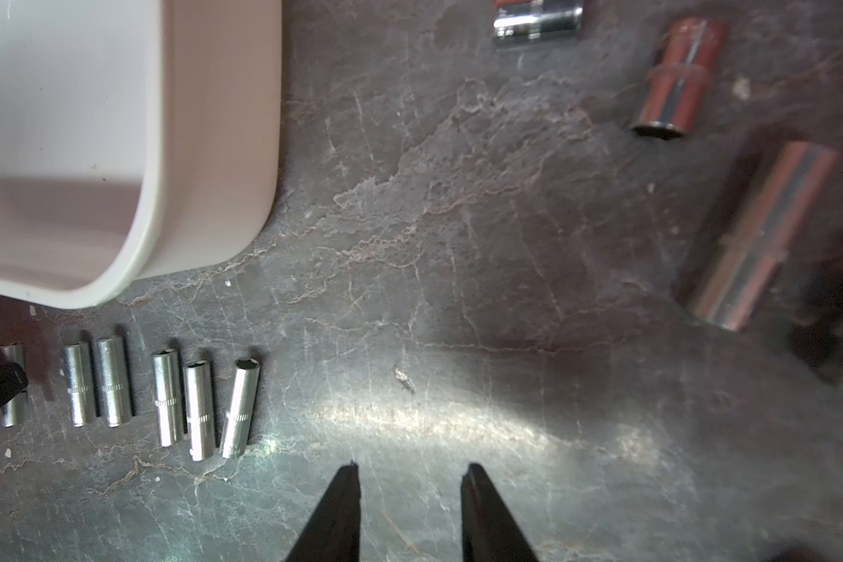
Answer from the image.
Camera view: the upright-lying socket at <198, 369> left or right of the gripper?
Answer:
Left.
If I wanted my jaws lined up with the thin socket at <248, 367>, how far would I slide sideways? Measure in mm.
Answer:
Left by 75 mm.
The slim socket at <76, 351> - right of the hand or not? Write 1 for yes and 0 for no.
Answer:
0
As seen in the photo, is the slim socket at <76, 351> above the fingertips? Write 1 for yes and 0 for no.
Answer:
1.
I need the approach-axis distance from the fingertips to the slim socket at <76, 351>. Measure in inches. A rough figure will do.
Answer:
4 in.
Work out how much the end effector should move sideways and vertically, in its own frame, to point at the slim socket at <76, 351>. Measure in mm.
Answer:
Left by 196 mm, down by 38 mm.
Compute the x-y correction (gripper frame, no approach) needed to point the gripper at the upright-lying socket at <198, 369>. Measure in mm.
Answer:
Left by 104 mm, down by 26 mm.
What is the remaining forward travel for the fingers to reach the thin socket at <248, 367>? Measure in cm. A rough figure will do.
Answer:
7 cm.
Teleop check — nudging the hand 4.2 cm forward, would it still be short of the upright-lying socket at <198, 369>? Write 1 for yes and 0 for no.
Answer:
1
